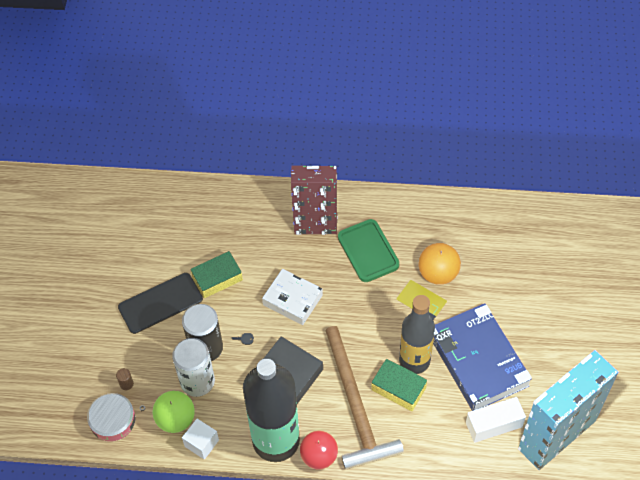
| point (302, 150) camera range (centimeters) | 356 |
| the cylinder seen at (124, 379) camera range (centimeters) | 218 |
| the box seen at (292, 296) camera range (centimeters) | 229 |
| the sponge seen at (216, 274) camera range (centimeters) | 231 |
